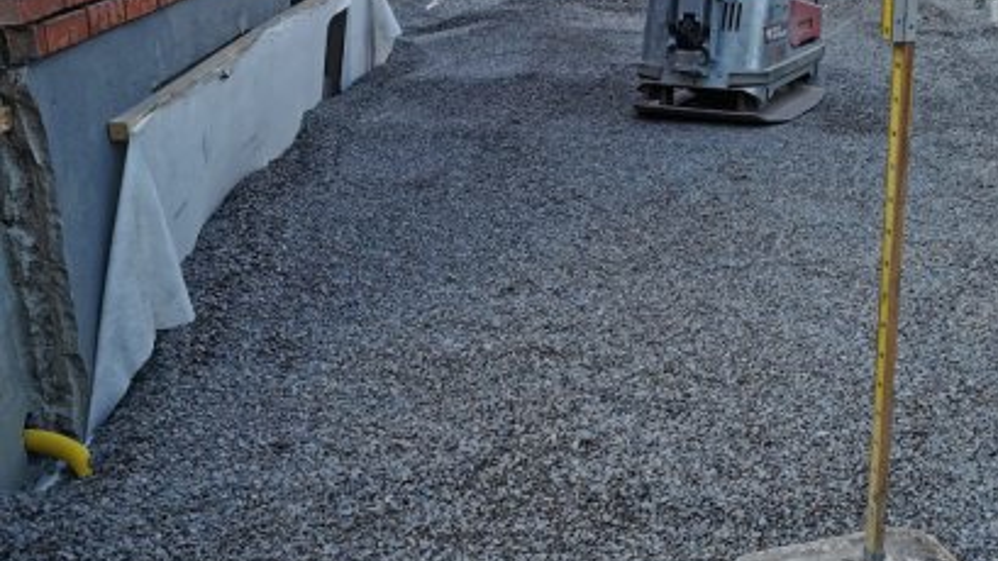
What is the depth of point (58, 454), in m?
3.301
